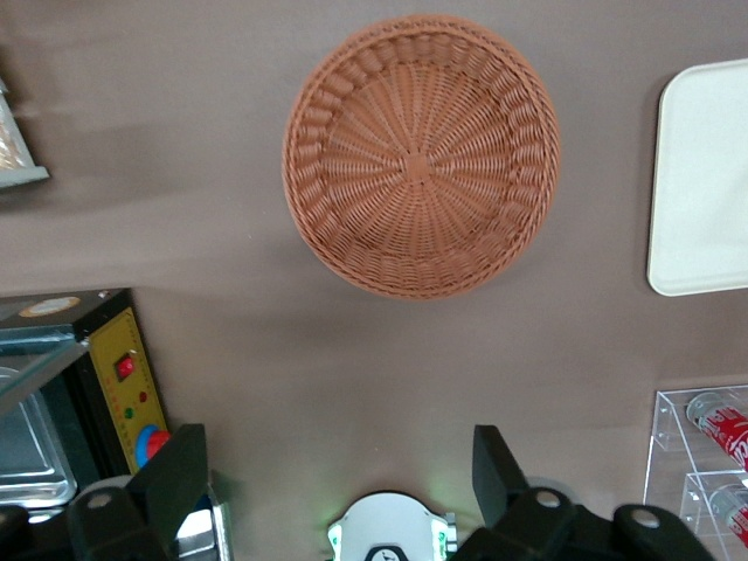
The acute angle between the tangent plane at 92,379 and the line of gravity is 7°.
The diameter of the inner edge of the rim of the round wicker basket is 27.3 centimeters.
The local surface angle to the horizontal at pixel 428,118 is 1°.
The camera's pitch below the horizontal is 71°.
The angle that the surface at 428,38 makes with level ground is 63°.
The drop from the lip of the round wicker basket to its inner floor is 4.7 centimeters.
